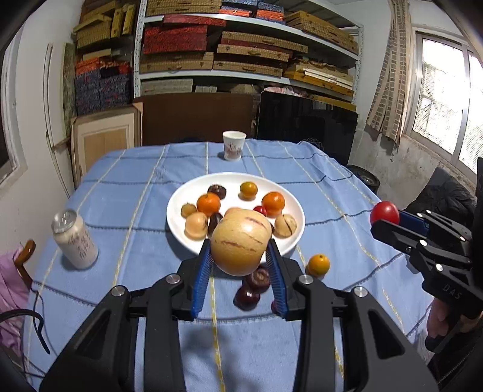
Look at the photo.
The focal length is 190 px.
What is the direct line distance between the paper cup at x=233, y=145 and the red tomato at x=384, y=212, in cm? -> Approximately 47.8 centimetres
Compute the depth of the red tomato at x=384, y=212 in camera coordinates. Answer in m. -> Approximately 0.121 metres
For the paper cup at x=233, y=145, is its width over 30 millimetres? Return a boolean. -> True
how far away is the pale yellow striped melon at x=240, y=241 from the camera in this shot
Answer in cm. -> Approximately 9.5 centimetres
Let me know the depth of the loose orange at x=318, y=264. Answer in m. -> Approximately 0.257 metres
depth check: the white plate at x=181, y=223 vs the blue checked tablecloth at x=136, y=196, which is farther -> The blue checked tablecloth
